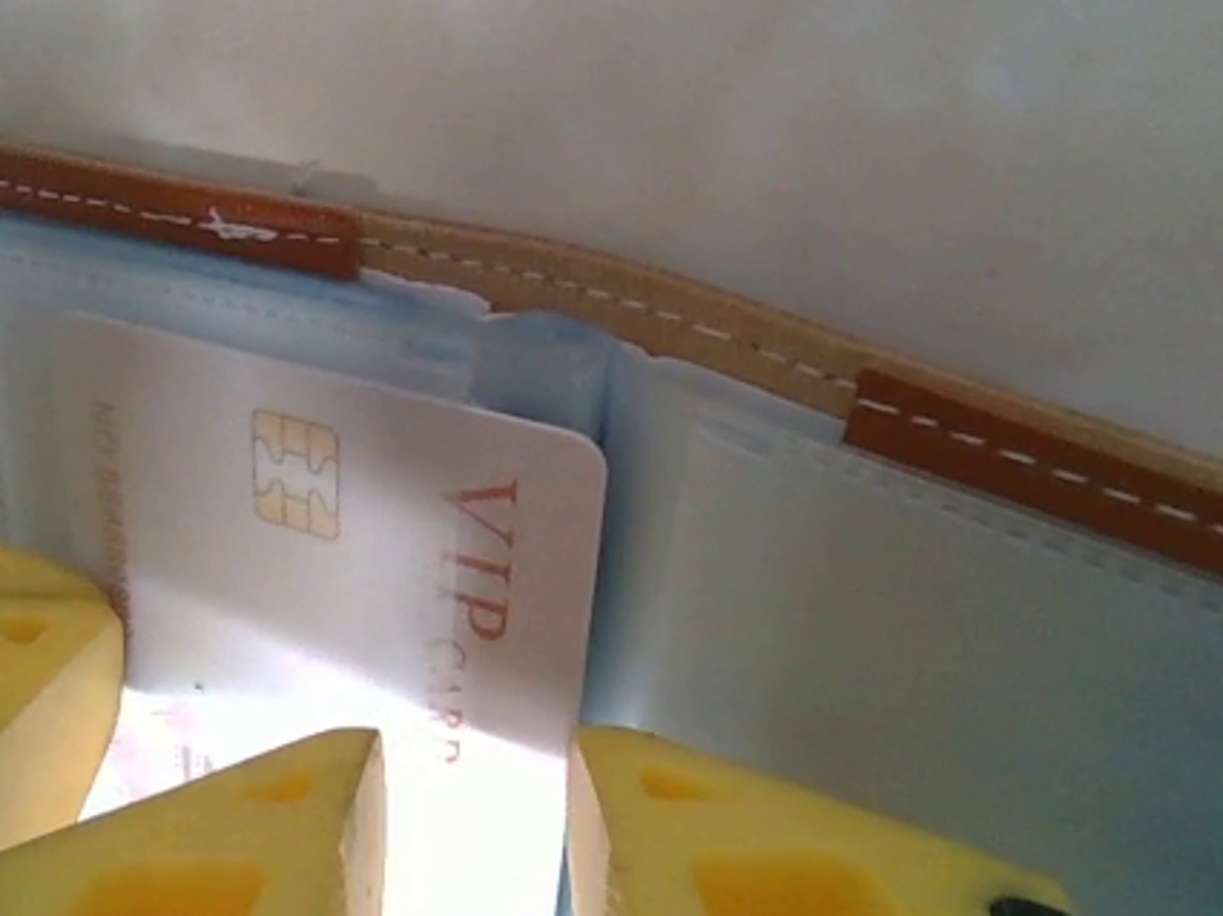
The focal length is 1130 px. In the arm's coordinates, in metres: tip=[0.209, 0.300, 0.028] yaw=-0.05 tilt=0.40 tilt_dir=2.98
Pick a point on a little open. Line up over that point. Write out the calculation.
Little open: at (478, 805)
Spot straight below the gripper: (506, 730)
Offset right in the image ≈ -0.003 m
Offset up in the image ≈ -0.009 m
Image right, in the arm's axes = (cos(yaw), sin(yaw)) = (cos(-0.05), sin(-0.05)) = (0.999, -0.050)
Image up, in the arm's axes = (-sin(yaw), cos(yaw)) = (0.050, 0.999)
Move = offset right × image right + offset up × image up = -0.003 × (0.999, -0.050) + (-0.009) × (0.050, 0.999) = (-0.003, -0.009) m
Goal = tip + move = (0.209, 0.300) + (-0.003, -0.009) = (0.206, 0.291) m
Distance to move = √((-0.003)² + (-0.009)²) = 0.009 m
Lined up before the move (within 0.02 m)? 0.009 < 0.02, so yes
